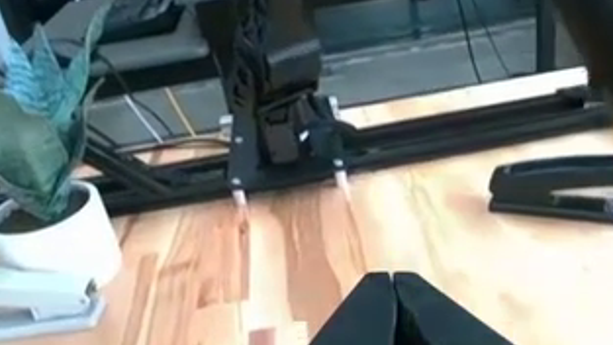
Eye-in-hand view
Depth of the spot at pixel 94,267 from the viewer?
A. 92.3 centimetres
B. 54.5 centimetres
B
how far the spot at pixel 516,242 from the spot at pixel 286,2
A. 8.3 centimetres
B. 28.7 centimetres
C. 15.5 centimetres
B
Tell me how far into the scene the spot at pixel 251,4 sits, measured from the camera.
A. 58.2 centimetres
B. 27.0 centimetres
A
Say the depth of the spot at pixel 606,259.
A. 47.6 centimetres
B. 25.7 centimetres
A
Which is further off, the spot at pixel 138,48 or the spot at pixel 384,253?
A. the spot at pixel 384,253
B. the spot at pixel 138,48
B
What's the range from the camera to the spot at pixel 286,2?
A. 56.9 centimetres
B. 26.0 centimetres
A
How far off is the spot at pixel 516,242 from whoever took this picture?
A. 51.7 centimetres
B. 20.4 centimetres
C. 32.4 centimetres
A
